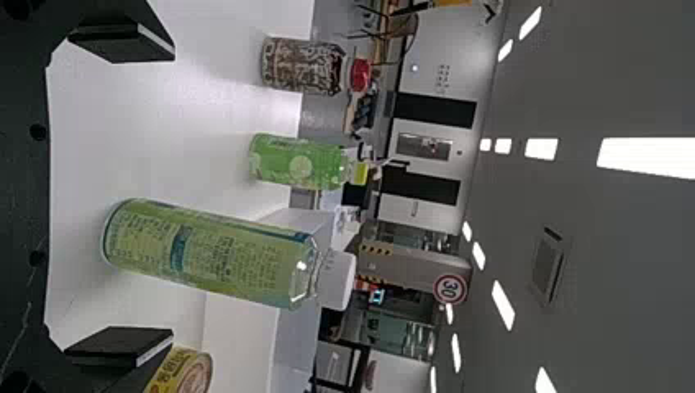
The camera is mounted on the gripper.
In camera coordinates, the bottle at (210, 254) has a depth of 24 cm.
In camera coordinates, the surface at (379, 223) has a depth of 968 cm.
In camera coordinates, the surface at (592, 151) has a depth of 359 cm.
In camera coordinates, the surface at (235, 120) has a depth of 40 cm.
In camera coordinates, the surface at (458, 364) has a depth of 689 cm.
In camera coordinates, the surface at (289, 154) has a depth of 45 cm.
Measured in 3D, the distance from the bottle at (210, 254) to the surface at (235, 120) is 21 cm.
